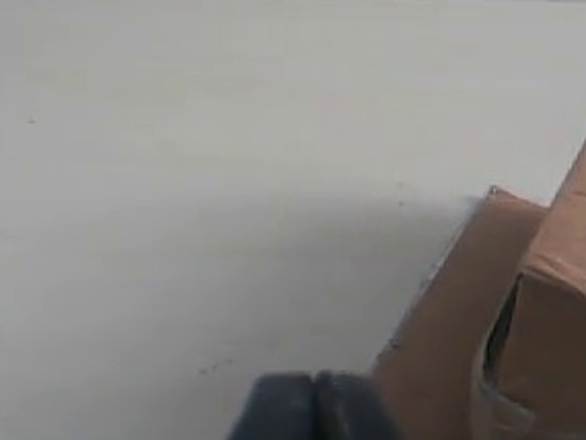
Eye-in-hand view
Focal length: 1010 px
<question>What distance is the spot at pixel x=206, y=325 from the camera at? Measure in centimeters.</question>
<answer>40.4</answer>
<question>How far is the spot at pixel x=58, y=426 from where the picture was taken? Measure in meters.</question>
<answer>0.361</answer>
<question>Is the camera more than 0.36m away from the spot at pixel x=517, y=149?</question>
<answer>yes</answer>
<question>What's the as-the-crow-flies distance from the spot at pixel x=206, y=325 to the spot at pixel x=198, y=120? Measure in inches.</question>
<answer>6.4</answer>
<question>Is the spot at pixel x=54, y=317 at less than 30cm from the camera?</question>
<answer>no</answer>
